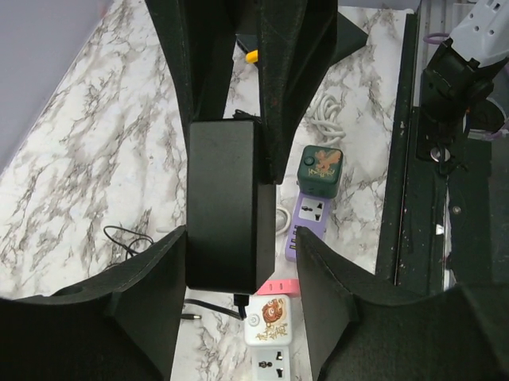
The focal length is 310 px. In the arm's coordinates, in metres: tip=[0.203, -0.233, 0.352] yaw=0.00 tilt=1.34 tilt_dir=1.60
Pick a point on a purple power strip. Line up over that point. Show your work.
Purple power strip: pixel (312, 209)
Going straight down, the gripper lands at: (243, 233)
Gap right in the image ≈ 0.054 m
Gap up in the image ≈ 0.141 m
Image right, in the arm's axes = (cos(yaw), sin(yaw)) = (cos(0.00), sin(0.00)) = (1.000, 0.000)
Image up, in the arm's axes = (-sin(yaw), cos(yaw)) = (0.000, 1.000)
Move = gap right × image right + gap up × image up = 0.054 × (1.000, 0.000) + 0.141 × (0.000, 1.000) = (0.054, 0.141) m
Target = tip + move = (0.203, -0.233) + (0.054, 0.141) = (0.257, -0.092) m
Distance to move = √(0.054² + 0.141²) = 0.151 m
Lined up to begin with (within 0.02 m)? 0.151 ≥ 0.02, so no
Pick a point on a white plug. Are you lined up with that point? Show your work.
White plug: pixel (271, 360)
Going straight down, the gripper lands at: (243, 233)
Gap right in the image ≈ -0.013 m, ignoring height (the point only appears right of the landing spot because of the viewpoint)
Gap up in the image ≈ -0.064 m
Image right, in the arm's axes = (cos(yaw), sin(yaw)) = (cos(0.00), sin(0.00)) = (1.000, 0.000)
Image up, in the arm's axes = (-sin(yaw), cos(yaw)) = (0.000, 1.000)
Move = gap right × image right + gap up × image up = -0.013 × (1.000, 0.000) + (-0.064) × (0.000, 1.000) = (-0.013, -0.064) m
Target = tip + move = (0.203, -0.233) + (-0.013, -0.064) = (0.190, -0.297) m
Distance to move = √((-0.013)² + (-0.064)²) = 0.065 m
Lined up (within 0.02 m)? 0.065 ≥ 0.02, so no
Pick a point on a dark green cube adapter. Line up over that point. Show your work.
Dark green cube adapter: pixel (320, 167)
Going straight down, the gripper lands at: (243, 233)
Gap right in the image ≈ 0.067 m
Gap up in the image ≈ 0.178 m
Image right, in the arm's axes = (cos(yaw), sin(yaw)) = (cos(0.00), sin(0.00)) = (1.000, 0.000)
Image up, in the arm's axes = (-sin(yaw), cos(yaw)) = (0.000, 1.000)
Move = gap right × image right + gap up × image up = 0.067 × (1.000, 0.000) + 0.178 × (0.000, 1.000) = (0.067, 0.178) m
Target = tip + move = (0.203, -0.233) + (0.067, 0.178) = (0.270, -0.055) m
Distance to move = √(0.067² + 0.178²) = 0.190 m
Lined up to begin with (within 0.02 m)? 0.190 ≥ 0.02, so no
